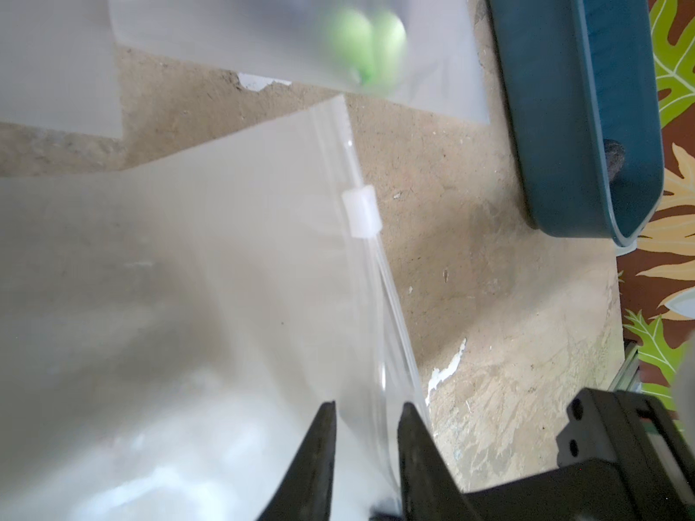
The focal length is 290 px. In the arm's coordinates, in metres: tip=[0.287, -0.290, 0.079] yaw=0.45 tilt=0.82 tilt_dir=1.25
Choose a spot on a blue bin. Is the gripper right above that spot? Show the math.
Blue bin: pixel (574, 47)
Going straight down, the gripper lands at: (293, 372)
Offset right in the image ≈ 0.185 m
Offset up in the image ≈ 0.203 m
Image right, in the arm's axes = (cos(yaw), sin(yaw)) = (cos(0.45), sin(0.45)) = (0.900, 0.435)
Image up, in the arm's axes = (-sin(yaw), cos(yaw)) = (-0.435, 0.900)
Move = offset right · image right + offset up · image up = 0.185 · (0.900, 0.435) + 0.203 · (-0.435, 0.900) = (0.078, 0.263) m
New position = tip + move = (0.287, -0.290) + (0.078, 0.263) = (0.365, -0.027) m
Length of the move = √(0.078² + 0.263²) = 0.274 m
Lined up (within 0.02 m)? 0.274 ≥ 0.02, so no
